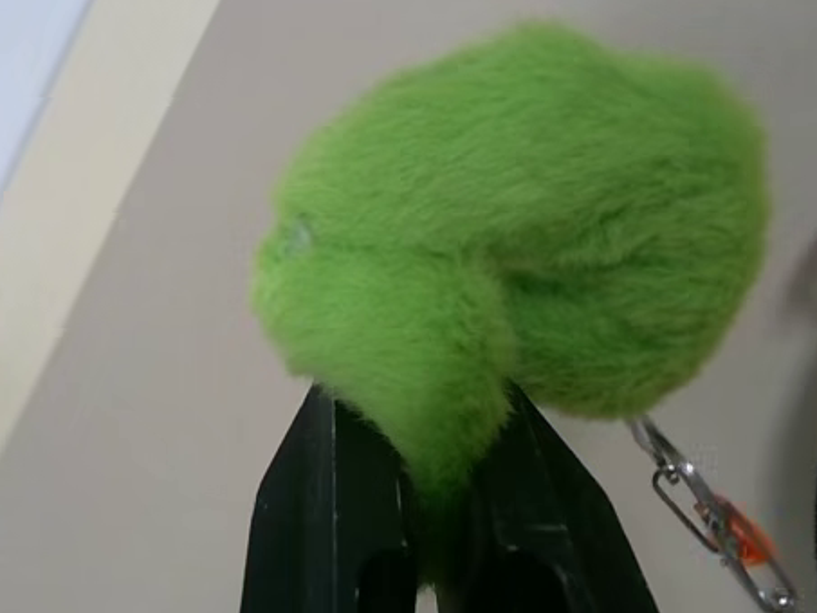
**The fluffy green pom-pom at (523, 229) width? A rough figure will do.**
5 centimetres.

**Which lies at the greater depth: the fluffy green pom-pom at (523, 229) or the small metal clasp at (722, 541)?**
The small metal clasp.

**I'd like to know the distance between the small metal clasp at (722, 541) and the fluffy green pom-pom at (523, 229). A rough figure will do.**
9 centimetres.

